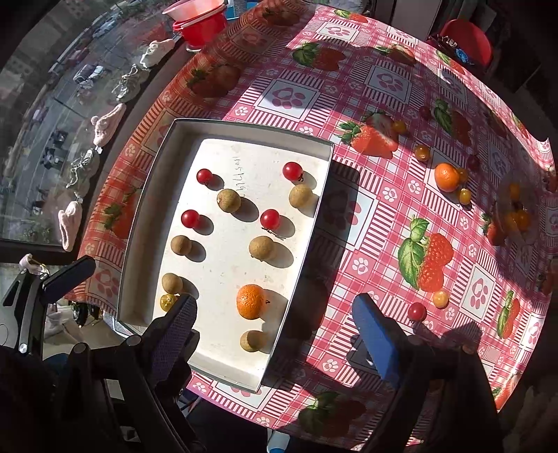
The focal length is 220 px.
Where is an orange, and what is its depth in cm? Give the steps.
Position in the image: (250, 296)
Edges: (236, 301), (265, 301)
Size in pixels = 265 - 236 = 29 px
True size ≈ 2.9 cm
Depth = focal length · true size / size in pixels = 220 · 2.9 / 29 = 22.0 cm
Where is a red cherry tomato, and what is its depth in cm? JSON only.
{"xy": [270, 219], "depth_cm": 22.4}
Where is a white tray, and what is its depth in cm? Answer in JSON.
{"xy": [248, 156], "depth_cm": 25.0}
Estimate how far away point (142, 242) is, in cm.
25.2
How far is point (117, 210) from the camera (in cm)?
25.0
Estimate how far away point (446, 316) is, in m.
0.204
